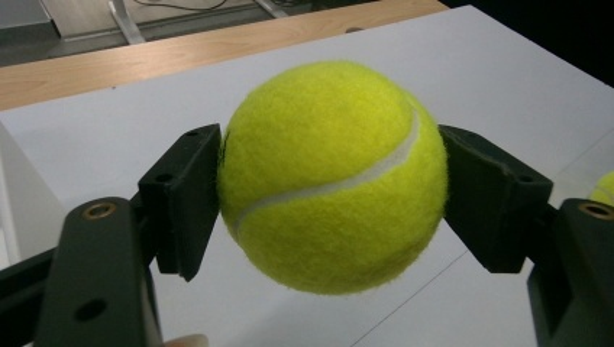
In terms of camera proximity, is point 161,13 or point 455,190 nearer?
point 455,190

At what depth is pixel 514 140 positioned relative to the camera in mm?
345

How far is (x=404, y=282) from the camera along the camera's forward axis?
22.2cm

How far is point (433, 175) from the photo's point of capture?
7.0 cm

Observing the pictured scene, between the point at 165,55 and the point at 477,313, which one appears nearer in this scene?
the point at 477,313

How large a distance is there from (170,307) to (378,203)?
174 mm

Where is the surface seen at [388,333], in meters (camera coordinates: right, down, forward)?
(0.052, 0.102, 0.199)

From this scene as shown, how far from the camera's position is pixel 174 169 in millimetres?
75

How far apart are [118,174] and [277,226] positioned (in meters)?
0.23

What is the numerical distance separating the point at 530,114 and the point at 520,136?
53 millimetres

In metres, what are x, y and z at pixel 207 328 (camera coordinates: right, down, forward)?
(-0.058, 0.091, 0.183)

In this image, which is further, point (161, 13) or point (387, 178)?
point (161, 13)

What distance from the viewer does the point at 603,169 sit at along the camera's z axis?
1.113ft

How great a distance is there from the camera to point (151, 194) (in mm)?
71

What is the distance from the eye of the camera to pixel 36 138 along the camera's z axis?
251 mm

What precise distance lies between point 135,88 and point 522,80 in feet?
1.59

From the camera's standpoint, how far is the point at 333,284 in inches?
2.80

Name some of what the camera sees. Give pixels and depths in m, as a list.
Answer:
- ball (332, 177): 0.060 m
